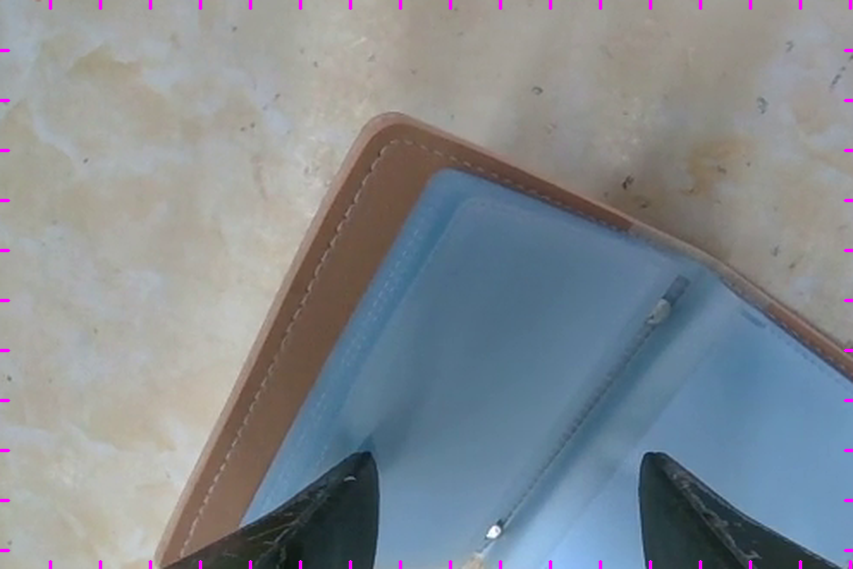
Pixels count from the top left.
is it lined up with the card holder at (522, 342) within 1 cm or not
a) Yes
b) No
b) No
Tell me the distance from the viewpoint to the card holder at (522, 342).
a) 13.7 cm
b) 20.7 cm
a) 13.7 cm
